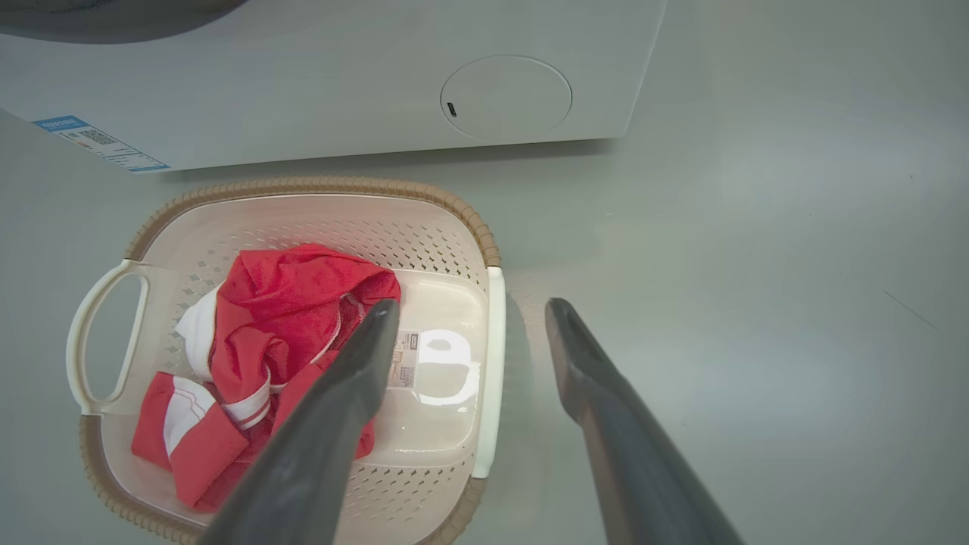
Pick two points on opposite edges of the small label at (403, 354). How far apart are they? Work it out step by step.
Physical span ≈ 5.4 cm
Edges: (400, 388), (406, 330)
Span in pixels = sqrt((406 - 400)^2 + (388 - 330)^2) = 58 px
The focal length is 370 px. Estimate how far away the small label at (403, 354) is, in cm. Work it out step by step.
Depth = focal length * physical span / span in pixels = 370 * 5.4 / 58 = 34.4 cm
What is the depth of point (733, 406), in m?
0.301
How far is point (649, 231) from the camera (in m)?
0.350
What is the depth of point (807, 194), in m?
0.328
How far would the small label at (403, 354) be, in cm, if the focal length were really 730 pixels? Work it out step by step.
Depth = focal length * physical span / span in pixels = 730 * 5.4 / 58 = 68.0 cm
